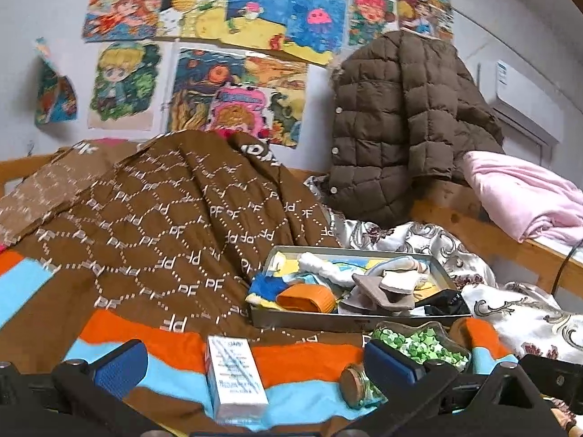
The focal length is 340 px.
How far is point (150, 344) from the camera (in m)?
0.390
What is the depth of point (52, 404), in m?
0.078
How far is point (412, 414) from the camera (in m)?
0.066
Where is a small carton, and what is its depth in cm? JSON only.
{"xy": [235, 376], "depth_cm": 36.2}
